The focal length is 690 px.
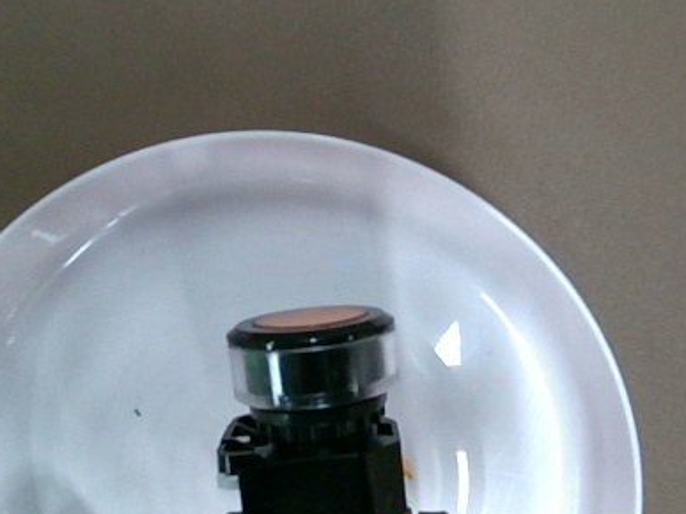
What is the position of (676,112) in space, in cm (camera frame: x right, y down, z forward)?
(8.8, -3.8, 17.8)

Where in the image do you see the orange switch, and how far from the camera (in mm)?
(316,458), 128 mm

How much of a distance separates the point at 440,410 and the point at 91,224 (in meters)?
0.100

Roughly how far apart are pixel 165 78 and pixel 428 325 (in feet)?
0.304

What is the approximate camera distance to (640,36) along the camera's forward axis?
0.581 ft

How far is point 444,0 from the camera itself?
0.178 m

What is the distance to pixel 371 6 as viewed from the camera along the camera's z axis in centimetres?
17.9

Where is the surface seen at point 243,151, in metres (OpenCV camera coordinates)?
(-0.024, -0.025, 0.169)

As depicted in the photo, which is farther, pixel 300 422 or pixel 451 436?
pixel 451 436

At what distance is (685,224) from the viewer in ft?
0.587

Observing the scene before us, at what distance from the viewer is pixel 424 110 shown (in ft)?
0.590

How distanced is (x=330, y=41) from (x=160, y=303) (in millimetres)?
80

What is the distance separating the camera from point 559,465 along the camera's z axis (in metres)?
0.175

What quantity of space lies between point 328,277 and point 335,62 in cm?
5.5

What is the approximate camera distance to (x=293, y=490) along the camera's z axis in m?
0.128

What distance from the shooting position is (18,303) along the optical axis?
174 mm
